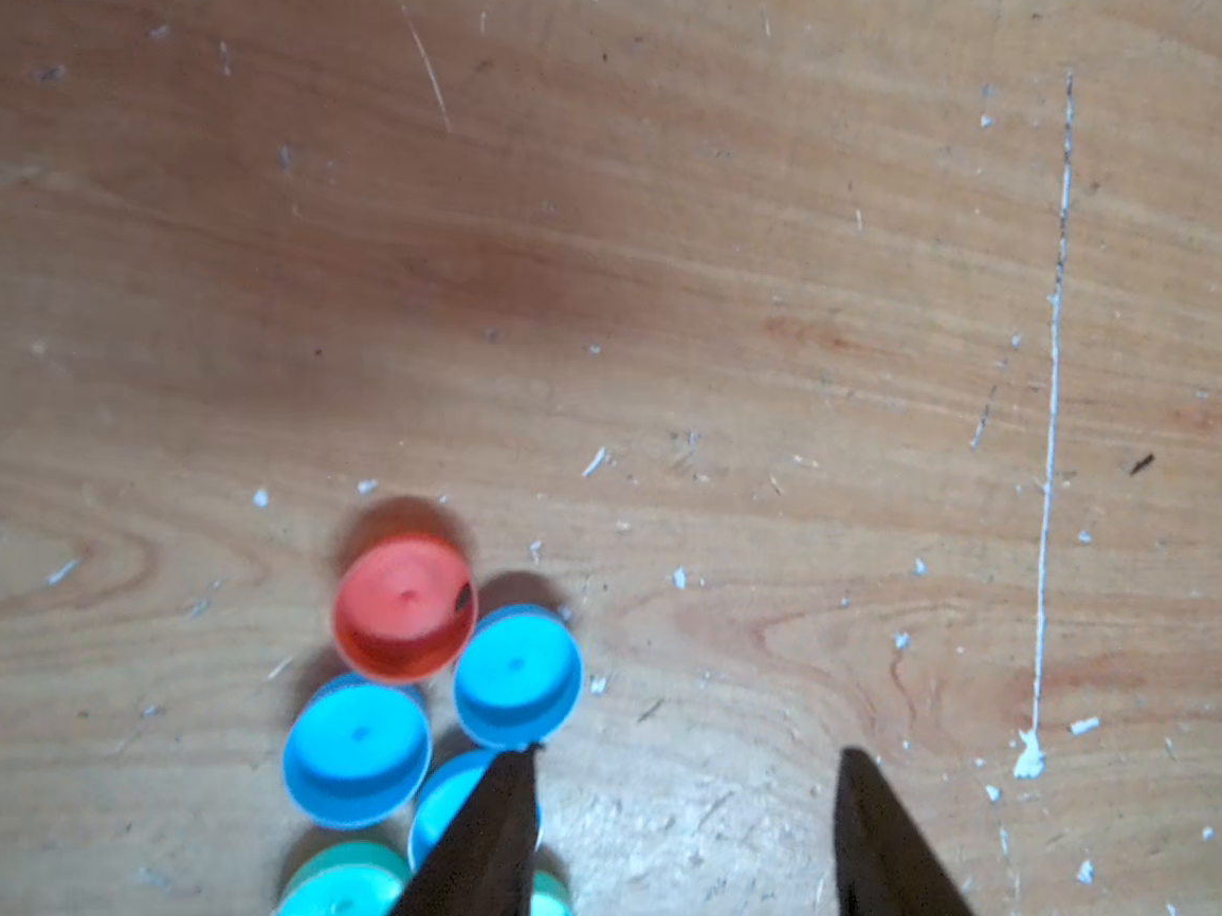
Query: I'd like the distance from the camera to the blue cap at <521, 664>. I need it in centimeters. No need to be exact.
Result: 15 cm
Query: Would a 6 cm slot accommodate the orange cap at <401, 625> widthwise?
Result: Yes
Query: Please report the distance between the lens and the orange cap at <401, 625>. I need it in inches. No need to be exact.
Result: 6 in
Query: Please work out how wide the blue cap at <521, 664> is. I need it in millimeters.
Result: 26 mm
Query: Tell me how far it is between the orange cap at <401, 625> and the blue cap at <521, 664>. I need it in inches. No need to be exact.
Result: 1 in
